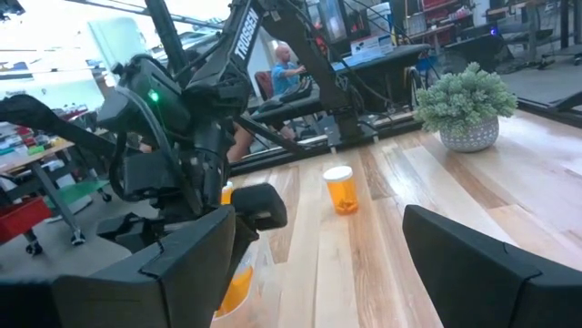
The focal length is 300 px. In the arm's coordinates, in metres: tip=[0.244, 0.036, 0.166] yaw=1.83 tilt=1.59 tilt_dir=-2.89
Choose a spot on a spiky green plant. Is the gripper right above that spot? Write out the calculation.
Spiky green plant: pixel (467, 98)
Spot straight below the gripper: below the image
Error right in the image ≈ 0.253 m
Error up in the image ≈ 0.363 m
Image right, in the arm's axes = (cos(yaw), sin(yaw)) = (cos(1.83), sin(1.83)) = (-0.256, 0.967)
Image up, in the arm's axes = (-sin(yaw), cos(yaw)) = (-0.967, -0.256)
Move = error right × image right + error up × image up = 0.253 × (-0.256, 0.967) + 0.363 × (-0.967, -0.256) = (-0.416, 0.152) m
New position = tip + move = (0.244, 0.036) + (-0.416, 0.152) = (-0.172, 0.188) m
Distance to move = √((-0.416)² + 0.152²) = 0.443 m
Lined up (within 0.02 m)? 0.443 ≥ 0.02, so no
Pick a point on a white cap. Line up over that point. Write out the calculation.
White cap: pixel (338, 173)
Spot straight below the gripper: below the image
Error right in the image ≈ 0.032 m
Error up in the image ≈ 0.327 m
Image right, in the arm's axes = (cos(yaw), sin(yaw)) = (cos(1.83), sin(1.83)) = (-0.256, 0.967)
Image up, in the arm's axes = (-sin(yaw), cos(yaw)) = (-0.967, -0.256)
Move = error right × image right + error up × image up = 0.032 × (-0.256, 0.967) + 0.327 × (-0.967, -0.256) = (-0.324, -0.053) m
New position = tip + move = (0.244, 0.036) + (-0.324, -0.053) = (-0.080, -0.017) m
Distance to move = √((-0.324)² + (-0.053)²) = 0.328 m
Already lined up (within 0.02 m)? 0.328 ≥ 0.02, so no
